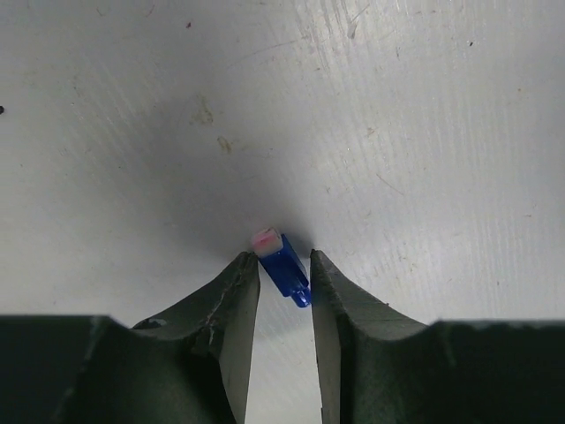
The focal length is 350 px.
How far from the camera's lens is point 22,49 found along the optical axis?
0.108 metres

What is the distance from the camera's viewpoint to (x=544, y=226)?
0.517 feet

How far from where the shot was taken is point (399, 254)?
0.157 meters

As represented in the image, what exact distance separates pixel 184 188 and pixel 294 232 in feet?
0.159

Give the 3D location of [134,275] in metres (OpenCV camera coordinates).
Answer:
(-0.064, 0.026, 0.150)

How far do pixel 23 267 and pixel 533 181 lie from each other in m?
0.219

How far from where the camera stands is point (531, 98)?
0.426 ft

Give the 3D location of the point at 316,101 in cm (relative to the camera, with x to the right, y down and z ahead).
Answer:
(1.2, -4.1, 12.3)

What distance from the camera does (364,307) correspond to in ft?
0.277

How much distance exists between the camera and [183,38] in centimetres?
11.1

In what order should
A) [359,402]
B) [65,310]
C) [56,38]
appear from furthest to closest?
[65,310] → [56,38] → [359,402]

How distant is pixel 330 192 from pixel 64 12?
0.107 m

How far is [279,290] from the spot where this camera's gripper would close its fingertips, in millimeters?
15

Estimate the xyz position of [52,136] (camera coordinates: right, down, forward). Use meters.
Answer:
(-0.081, -0.028, 0.120)

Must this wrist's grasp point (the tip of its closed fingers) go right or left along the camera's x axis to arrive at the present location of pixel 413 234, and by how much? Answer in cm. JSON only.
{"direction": "right", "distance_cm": 5.8}

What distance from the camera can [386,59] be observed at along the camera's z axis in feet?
0.391

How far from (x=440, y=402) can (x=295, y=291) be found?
12.2cm

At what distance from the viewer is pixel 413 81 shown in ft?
0.405

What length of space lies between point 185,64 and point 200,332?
0.089m

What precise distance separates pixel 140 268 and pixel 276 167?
74mm

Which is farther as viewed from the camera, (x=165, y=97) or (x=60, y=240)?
(x=60, y=240)

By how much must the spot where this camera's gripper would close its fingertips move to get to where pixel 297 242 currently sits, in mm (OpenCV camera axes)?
(6, -6, 0)

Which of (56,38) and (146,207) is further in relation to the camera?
(146,207)

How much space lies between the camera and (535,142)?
13.8cm

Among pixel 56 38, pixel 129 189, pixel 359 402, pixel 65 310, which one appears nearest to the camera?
pixel 359 402

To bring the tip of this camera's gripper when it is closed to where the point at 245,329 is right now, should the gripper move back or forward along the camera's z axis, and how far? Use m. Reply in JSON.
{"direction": "back", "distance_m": 0.044}
